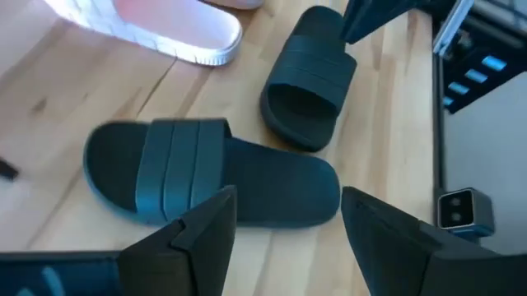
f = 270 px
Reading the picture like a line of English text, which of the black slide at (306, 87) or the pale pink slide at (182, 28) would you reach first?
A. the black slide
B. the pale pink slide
B
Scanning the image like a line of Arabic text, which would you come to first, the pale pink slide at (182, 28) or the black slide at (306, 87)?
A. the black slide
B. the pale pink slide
A
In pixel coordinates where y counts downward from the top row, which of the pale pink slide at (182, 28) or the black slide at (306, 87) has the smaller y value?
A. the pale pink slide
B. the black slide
A
